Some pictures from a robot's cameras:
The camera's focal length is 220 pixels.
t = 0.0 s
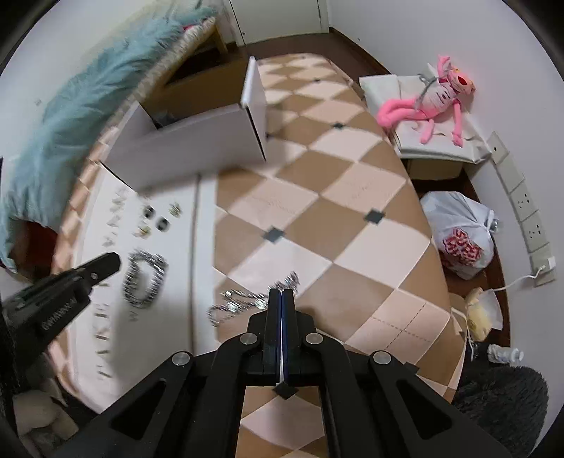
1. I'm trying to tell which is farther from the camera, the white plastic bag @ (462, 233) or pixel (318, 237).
the white plastic bag @ (462, 233)
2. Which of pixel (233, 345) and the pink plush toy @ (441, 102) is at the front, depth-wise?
pixel (233, 345)
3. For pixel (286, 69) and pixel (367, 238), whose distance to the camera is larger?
pixel (286, 69)
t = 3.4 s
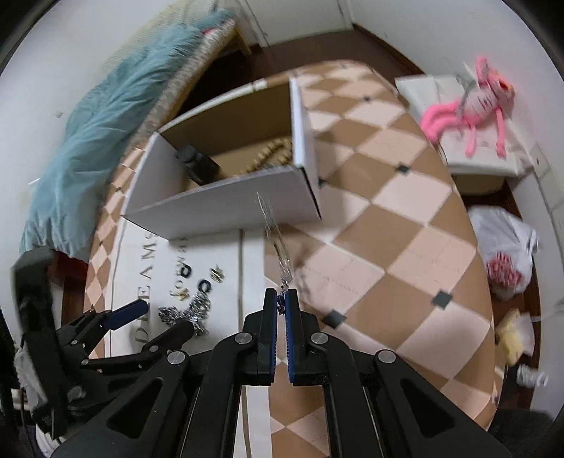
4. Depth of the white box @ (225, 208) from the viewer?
16.3 cm
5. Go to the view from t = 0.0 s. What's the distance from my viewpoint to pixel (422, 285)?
12.8 cm
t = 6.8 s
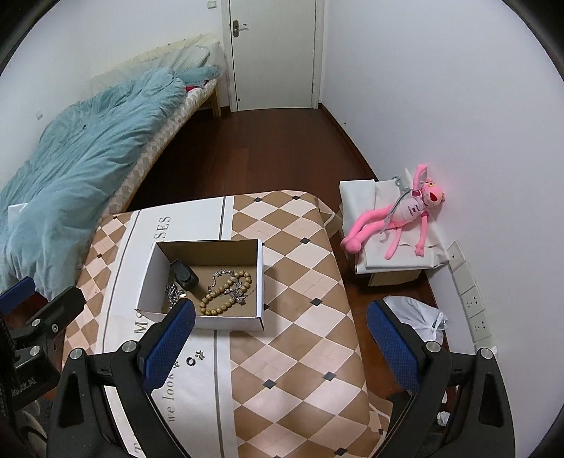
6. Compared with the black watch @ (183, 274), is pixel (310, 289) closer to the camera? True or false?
false
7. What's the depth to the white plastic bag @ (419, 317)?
56.1 cm
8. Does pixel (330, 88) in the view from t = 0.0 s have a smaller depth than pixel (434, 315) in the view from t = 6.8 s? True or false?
true
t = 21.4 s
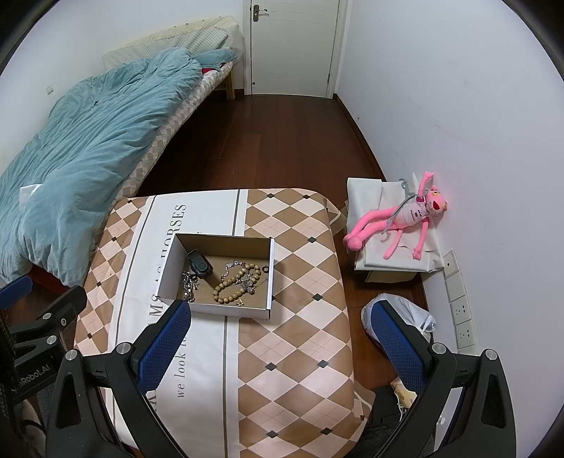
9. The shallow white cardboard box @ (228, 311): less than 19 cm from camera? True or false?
false
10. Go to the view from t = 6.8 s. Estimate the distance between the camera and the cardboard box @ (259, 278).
27.5 cm
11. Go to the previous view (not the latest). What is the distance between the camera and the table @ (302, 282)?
34.9 cm
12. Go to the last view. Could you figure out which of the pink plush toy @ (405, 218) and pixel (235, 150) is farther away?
pixel (235, 150)
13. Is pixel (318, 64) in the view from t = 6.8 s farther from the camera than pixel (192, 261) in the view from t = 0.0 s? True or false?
true
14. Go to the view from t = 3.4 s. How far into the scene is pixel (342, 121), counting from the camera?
21.3 cm
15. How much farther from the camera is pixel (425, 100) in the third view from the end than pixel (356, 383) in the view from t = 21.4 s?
9.2 cm
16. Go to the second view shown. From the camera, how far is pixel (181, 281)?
20.4 cm
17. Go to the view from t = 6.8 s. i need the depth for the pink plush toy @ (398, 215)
70.8 cm
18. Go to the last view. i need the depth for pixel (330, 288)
38.1 cm
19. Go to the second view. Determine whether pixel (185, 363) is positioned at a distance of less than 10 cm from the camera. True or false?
true
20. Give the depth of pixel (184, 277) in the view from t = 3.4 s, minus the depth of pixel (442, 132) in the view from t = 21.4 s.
-37.0 cm
